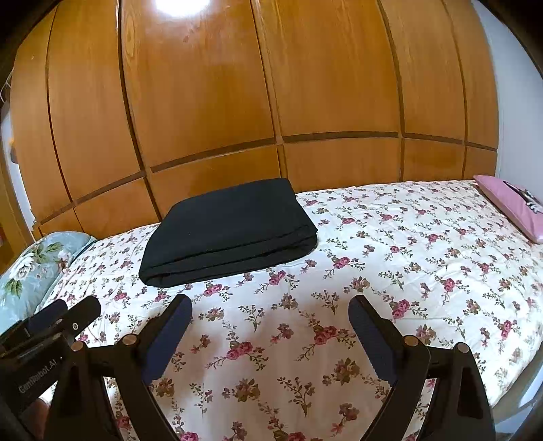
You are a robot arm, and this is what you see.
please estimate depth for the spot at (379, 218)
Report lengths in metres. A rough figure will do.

0.37 metres

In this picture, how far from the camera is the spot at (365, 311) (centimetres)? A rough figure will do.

9 centimetres

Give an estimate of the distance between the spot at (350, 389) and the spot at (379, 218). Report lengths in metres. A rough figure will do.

0.32 metres

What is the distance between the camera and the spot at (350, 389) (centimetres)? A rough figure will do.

14 centimetres

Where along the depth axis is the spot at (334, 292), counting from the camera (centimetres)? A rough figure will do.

25 centimetres

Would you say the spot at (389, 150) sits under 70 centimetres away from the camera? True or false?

true

